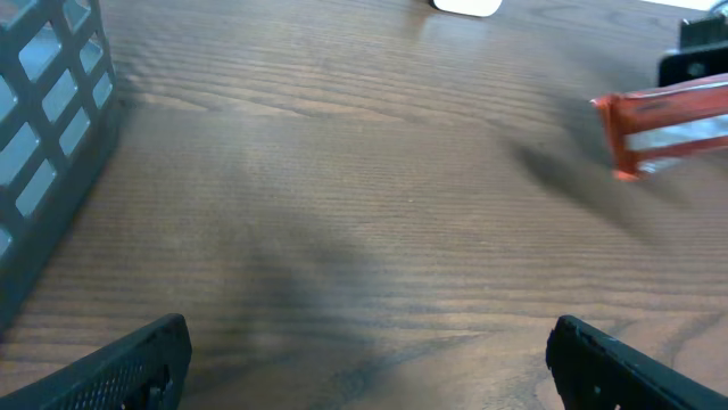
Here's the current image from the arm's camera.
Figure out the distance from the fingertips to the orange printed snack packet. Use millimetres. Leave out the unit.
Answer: 226
